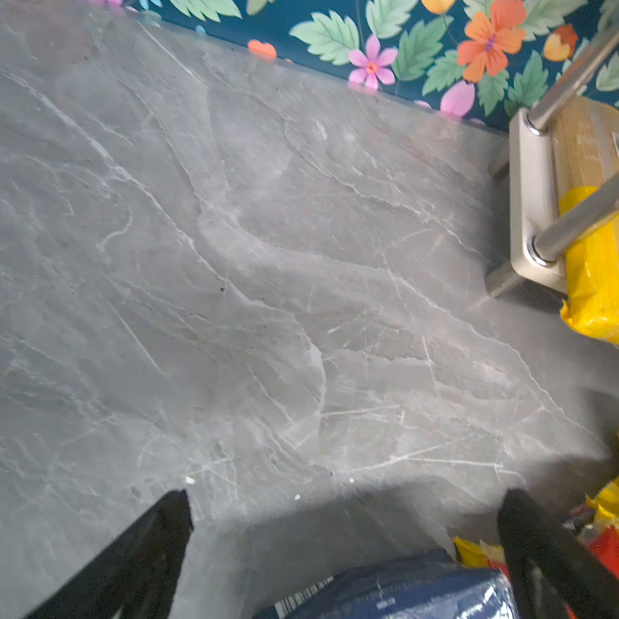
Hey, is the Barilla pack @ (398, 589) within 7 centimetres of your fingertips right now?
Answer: Nope
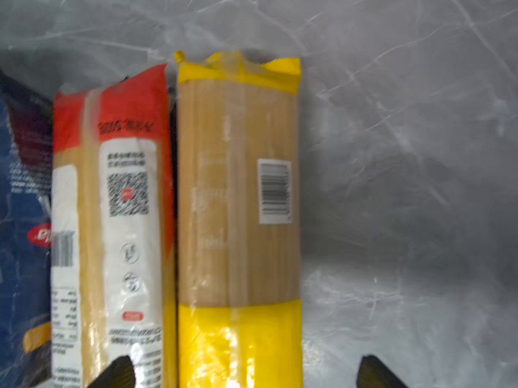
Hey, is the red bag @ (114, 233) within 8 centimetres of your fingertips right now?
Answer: Nope
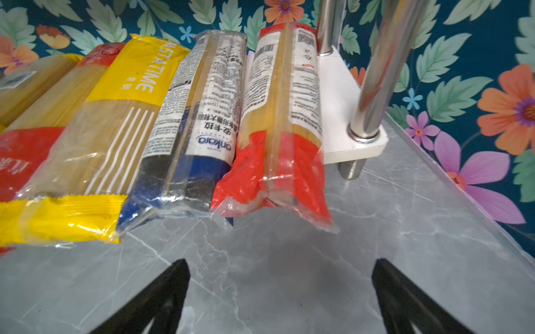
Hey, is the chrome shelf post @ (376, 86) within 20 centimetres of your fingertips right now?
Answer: Yep
